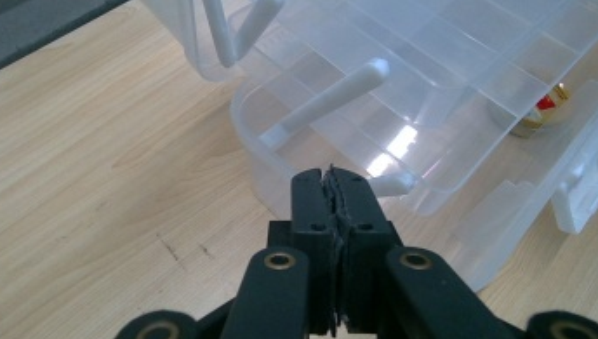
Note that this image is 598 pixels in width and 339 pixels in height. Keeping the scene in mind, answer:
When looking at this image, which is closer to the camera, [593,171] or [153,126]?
[593,171]

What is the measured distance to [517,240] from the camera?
0.212 m

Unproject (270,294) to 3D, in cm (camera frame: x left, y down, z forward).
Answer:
(0.5, 2.1, 6.4)

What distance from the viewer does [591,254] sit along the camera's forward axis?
12.27 inches

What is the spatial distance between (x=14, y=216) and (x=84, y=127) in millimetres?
97

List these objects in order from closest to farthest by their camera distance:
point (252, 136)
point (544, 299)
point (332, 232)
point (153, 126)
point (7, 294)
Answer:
1. point (332, 232)
2. point (252, 136)
3. point (7, 294)
4. point (544, 299)
5. point (153, 126)

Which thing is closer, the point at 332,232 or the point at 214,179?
the point at 332,232

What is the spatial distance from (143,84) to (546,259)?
0.399 meters

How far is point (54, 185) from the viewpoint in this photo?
1.043ft

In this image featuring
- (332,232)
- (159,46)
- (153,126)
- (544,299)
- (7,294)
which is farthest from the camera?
(159,46)

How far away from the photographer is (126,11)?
0.433 m

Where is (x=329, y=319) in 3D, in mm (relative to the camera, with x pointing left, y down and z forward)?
(-7, 34, 84)

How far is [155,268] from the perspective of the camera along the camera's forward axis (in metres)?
0.287

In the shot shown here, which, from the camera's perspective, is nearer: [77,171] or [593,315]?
[593,315]

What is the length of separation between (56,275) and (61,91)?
0.190 metres

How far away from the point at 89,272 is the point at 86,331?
43 millimetres

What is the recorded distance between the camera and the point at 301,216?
9.1cm

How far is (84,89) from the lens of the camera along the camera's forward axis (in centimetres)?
37.2

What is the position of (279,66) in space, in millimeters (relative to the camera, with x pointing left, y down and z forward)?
(13, -64, 236)

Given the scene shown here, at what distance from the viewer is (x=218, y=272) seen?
289mm

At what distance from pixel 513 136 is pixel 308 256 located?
353 millimetres

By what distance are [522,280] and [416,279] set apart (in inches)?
11.22

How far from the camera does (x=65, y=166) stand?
0.328 m
